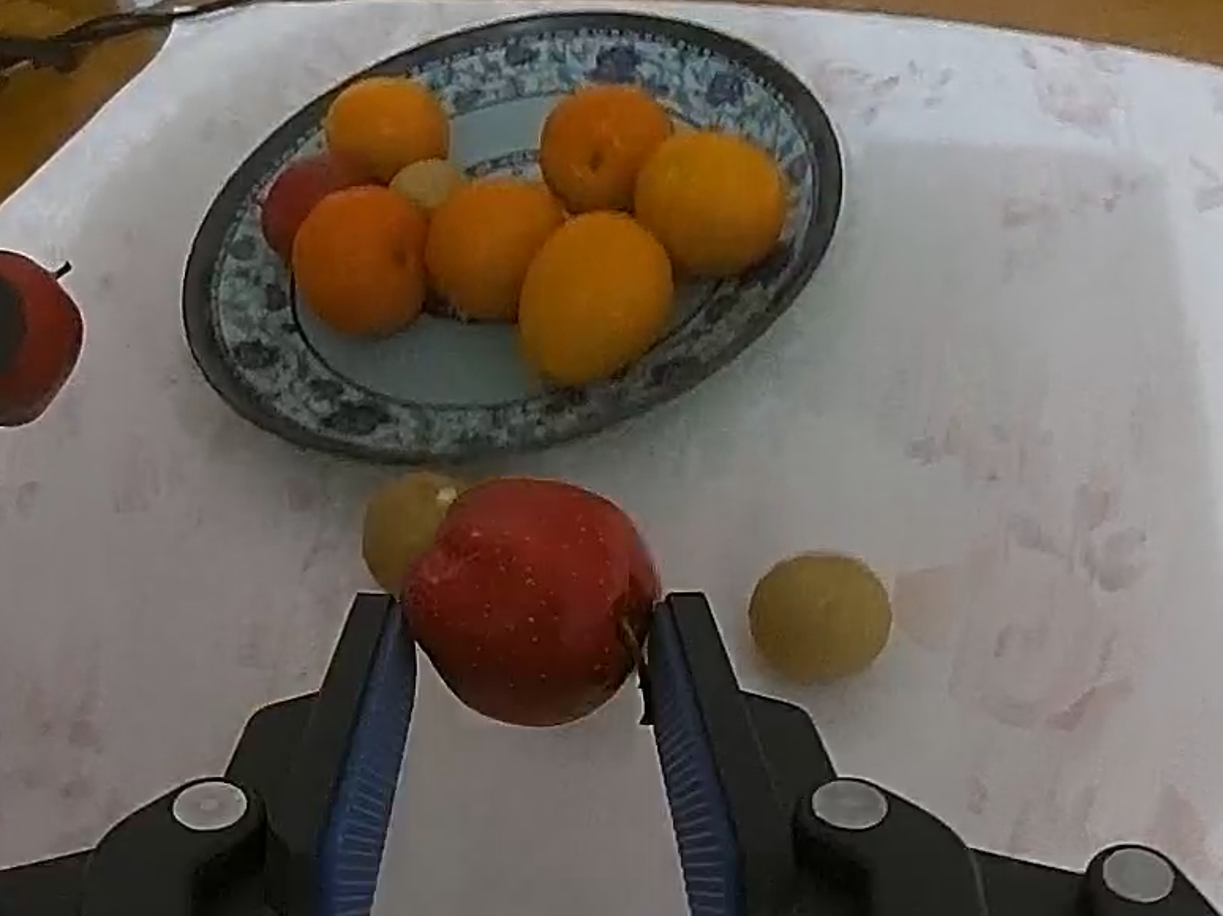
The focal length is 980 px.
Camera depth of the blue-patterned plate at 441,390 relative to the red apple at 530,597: farther.
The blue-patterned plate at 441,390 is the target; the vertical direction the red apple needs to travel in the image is up.
